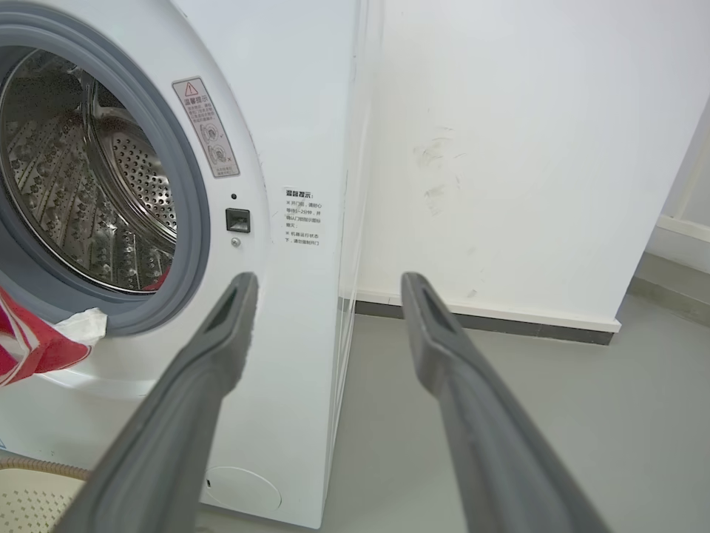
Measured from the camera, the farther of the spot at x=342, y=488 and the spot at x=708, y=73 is the spot at x=708, y=73.
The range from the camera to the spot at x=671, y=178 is 81.0 centimetres.
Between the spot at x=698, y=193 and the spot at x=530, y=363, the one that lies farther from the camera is the spot at x=698, y=193.
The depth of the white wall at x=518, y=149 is 81.9 centimetres.
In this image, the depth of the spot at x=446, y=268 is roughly 96.1 centimetres.
